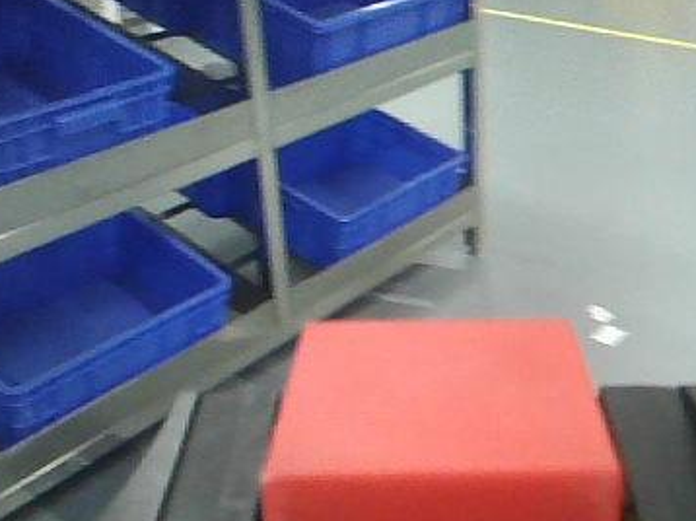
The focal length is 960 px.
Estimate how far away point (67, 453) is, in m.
1.575
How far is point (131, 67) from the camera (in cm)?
150.9
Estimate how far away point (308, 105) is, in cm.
173.7
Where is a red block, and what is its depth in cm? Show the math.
Location: (444, 479)
Edges: (263, 506), (621, 506)
Apparent size = 621 - 263 = 358 px
Physical size ≈ 3.3 cm
Distance = focal length × physical size / apparent size = 960 × 3.3 / 358 = 8.8 cm
